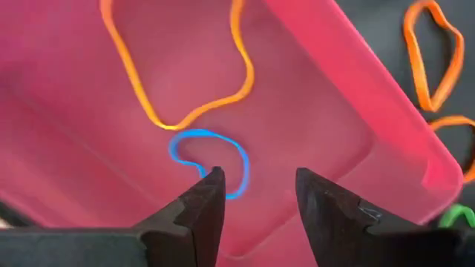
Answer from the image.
Given the gripper's current pointing direction, how far ahead of the fingertips is the pink basket at pixel x=386, y=126 in cm? 5.8 cm
what's the side-to-side gap from the fingers to the pink basket at pixel x=386, y=126
(in cm) 8.9 cm to the right
Give the up/down error between the gripper's forward axis and the pink basket at pixel x=386, y=126, measured in the wrist camera view. (in cm) 0.6 cm up
